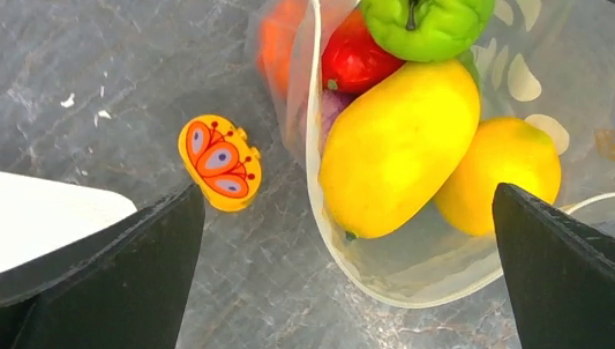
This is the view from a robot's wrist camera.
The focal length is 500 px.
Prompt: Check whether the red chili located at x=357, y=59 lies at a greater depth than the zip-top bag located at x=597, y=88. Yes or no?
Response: yes

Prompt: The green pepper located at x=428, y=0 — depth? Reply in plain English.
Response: Relative to the camera, the green pepper located at x=428, y=0 sits at a depth of 22.6 cm.

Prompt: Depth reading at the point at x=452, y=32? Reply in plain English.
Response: From the viewpoint of this photo, the point at x=452, y=32 is 23.0 cm away.

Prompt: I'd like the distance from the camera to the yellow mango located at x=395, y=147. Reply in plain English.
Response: Looking through the camera, the yellow mango located at x=395, y=147 is about 23.5 cm away.

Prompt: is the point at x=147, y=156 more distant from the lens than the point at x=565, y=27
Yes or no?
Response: yes

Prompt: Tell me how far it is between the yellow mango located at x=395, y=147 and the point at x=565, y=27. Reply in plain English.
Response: The vector from the yellow mango located at x=395, y=147 to the point at x=565, y=27 has a length of 10.3 cm.

